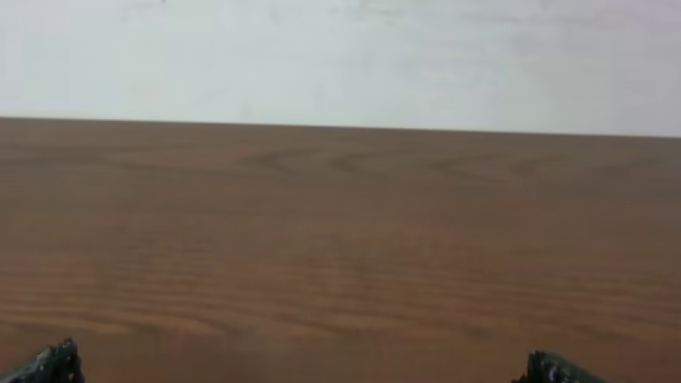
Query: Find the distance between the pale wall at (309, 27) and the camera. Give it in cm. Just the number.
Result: 56.2
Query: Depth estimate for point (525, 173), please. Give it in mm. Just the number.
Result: 551
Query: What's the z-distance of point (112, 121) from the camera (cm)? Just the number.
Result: 59.4
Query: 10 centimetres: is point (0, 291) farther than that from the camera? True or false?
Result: true
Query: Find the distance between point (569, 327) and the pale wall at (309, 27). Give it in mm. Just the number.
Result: 408
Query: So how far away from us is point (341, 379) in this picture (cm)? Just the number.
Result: 29.2
